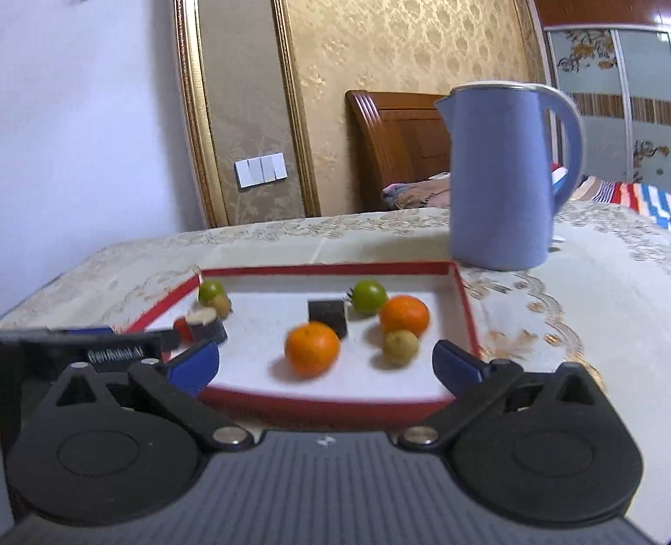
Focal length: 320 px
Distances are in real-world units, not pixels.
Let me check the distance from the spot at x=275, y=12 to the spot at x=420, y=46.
The estimated distance from the spot at x=420, y=46 to the spot at x=275, y=12 is 81.2 centimeters.
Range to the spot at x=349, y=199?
Along the camera's viewing axis, the spot at x=349, y=199 is 129.2 centimeters out.
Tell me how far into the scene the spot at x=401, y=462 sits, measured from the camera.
The z-distance from the camera to the spot at x=401, y=462 is 5.1 centimeters.
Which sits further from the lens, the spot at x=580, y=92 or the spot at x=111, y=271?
Between the spot at x=111, y=271 and the spot at x=580, y=92, the more distant from the lens is the spot at x=580, y=92.
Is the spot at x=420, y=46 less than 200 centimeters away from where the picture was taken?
Yep
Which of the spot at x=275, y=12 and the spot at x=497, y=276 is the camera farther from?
Given the spot at x=275, y=12 and the spot at x=497, y=276, the farther one from the lens is the spot at x=275, y=12.
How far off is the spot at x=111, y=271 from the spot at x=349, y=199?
The real-world distance between the spot at x=349, y=199 and the spot at x=111, y=271 is approximately 94.4 centimeters.
